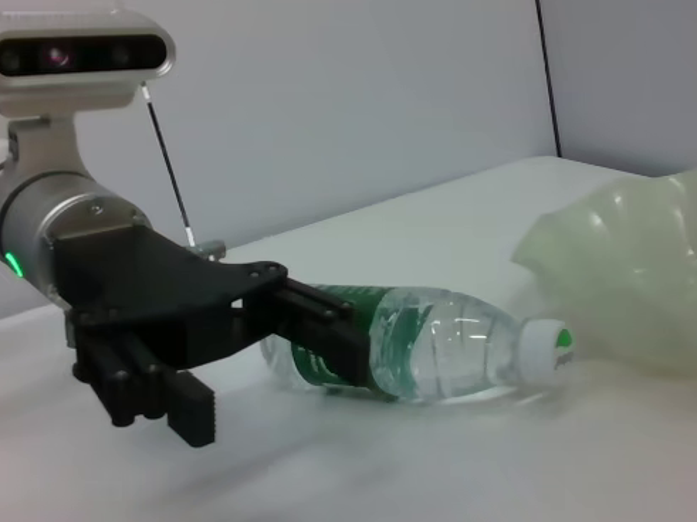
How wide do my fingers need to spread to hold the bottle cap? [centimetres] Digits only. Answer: 2.8
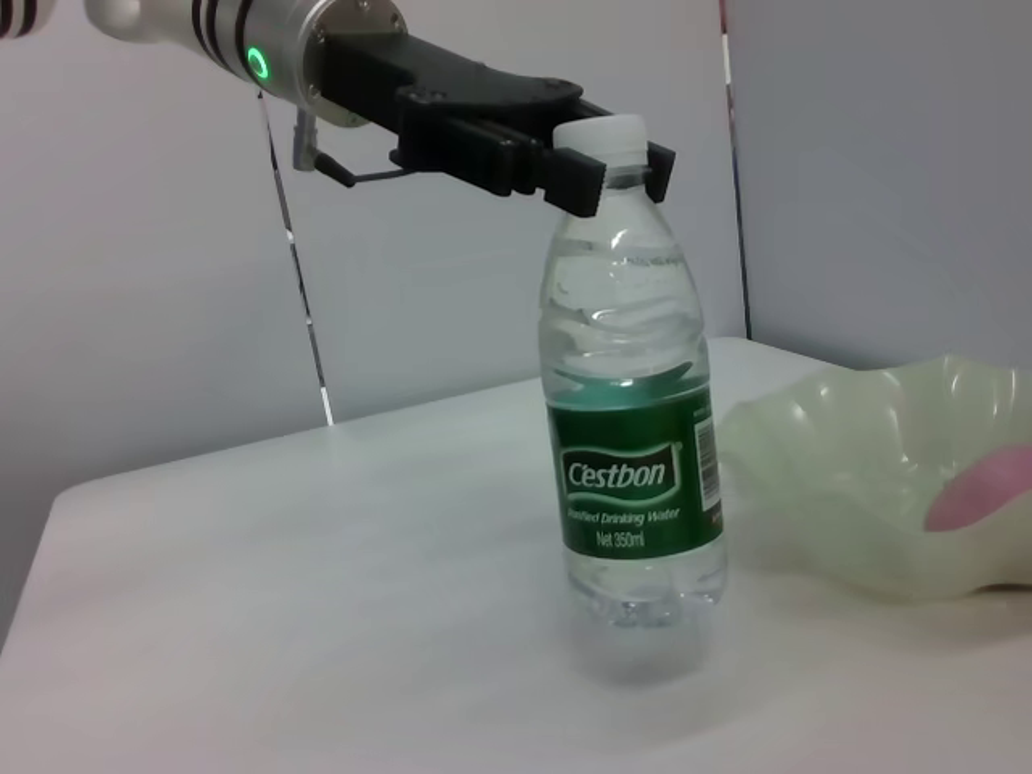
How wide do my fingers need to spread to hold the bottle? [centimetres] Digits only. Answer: 6.0
